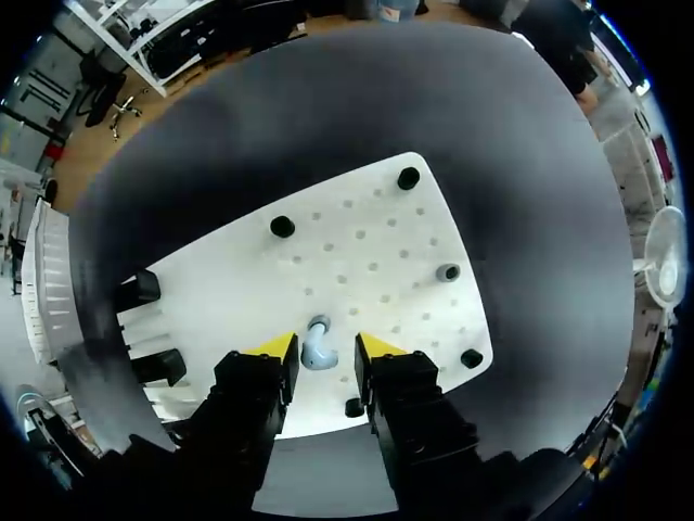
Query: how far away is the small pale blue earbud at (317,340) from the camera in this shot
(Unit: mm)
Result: ~102 mm
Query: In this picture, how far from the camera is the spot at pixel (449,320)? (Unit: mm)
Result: ~125 mm
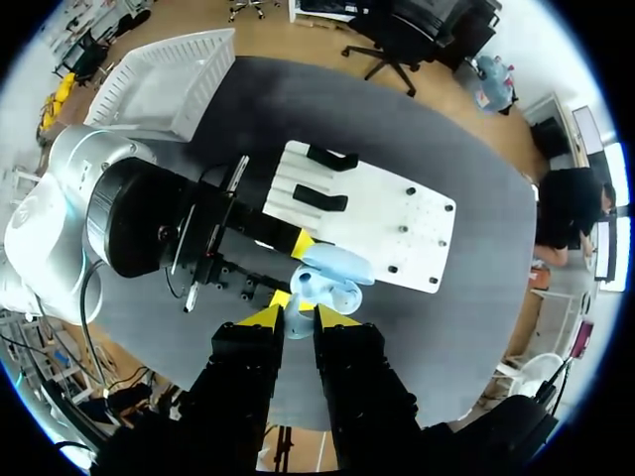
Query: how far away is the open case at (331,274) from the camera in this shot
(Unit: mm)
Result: ~131 mm
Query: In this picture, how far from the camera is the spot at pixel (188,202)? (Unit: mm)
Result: ~127 mm
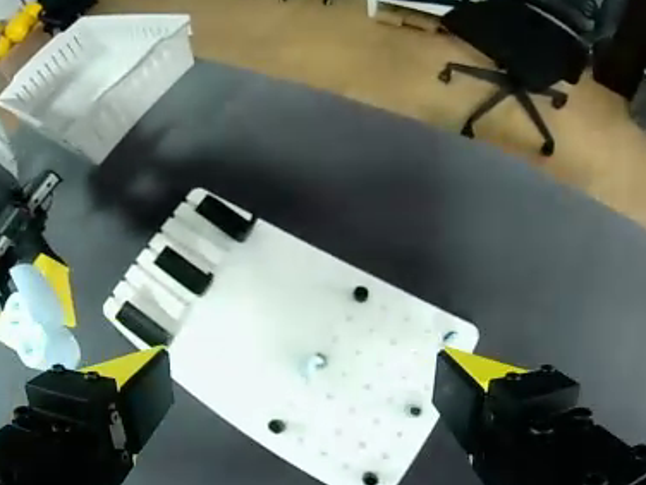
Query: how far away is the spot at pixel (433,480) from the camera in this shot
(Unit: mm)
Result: ~220 mm
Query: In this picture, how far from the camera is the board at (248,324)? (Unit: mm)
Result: ~284 mm
